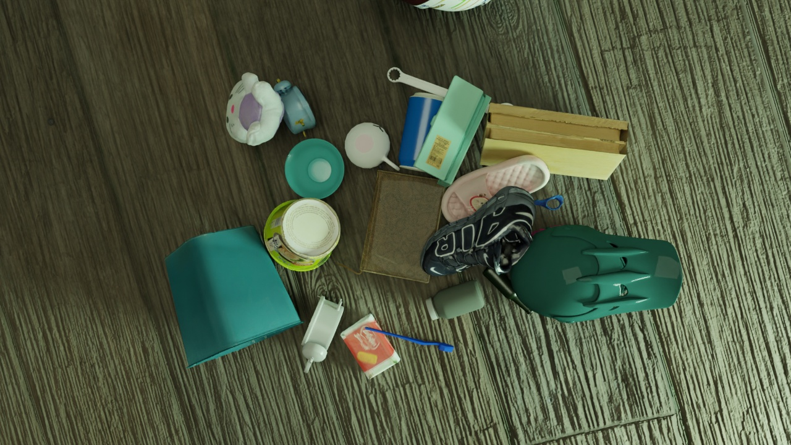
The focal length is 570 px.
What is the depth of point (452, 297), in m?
1.102
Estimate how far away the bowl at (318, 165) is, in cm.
115.8
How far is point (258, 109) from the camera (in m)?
1.062
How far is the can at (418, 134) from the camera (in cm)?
111.4
